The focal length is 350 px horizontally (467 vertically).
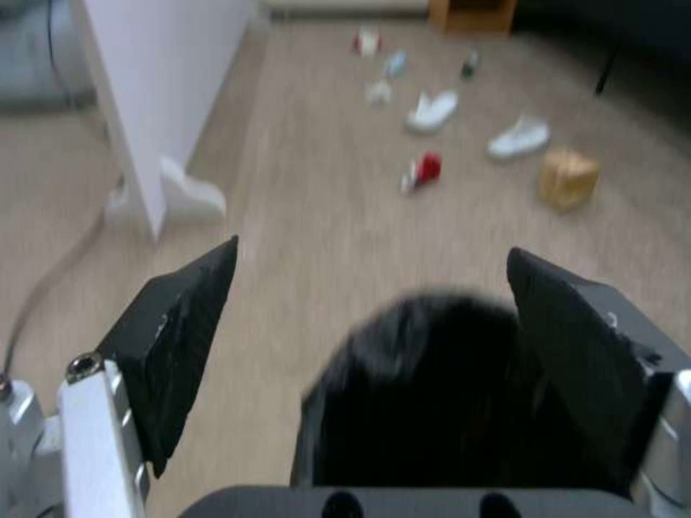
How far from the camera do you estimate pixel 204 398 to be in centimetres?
55.8

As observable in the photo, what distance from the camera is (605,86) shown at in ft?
4.89

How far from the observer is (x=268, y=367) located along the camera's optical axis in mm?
595

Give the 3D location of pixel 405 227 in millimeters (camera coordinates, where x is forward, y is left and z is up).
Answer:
(851, -147, 54)

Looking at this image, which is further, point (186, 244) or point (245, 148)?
point (245, 148)

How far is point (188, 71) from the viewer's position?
101.9 centimetres

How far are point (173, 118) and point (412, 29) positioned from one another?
1563 millimetres

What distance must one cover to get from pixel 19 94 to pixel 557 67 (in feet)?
7.22

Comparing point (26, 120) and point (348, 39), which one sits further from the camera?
point (348, 39)

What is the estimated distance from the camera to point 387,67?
1.57 m

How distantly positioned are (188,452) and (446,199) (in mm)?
733

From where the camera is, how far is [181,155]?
37.27 inches

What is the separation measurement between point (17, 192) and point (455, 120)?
1327 mm

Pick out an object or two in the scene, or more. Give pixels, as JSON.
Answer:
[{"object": "bin", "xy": [432, 389]}]

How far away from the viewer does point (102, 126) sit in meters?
1.17

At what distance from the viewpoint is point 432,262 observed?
2.556 ft

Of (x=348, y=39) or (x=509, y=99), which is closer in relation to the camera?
(x=509, y=99)

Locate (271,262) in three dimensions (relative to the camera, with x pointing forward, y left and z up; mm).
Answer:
(760, 158, -9)
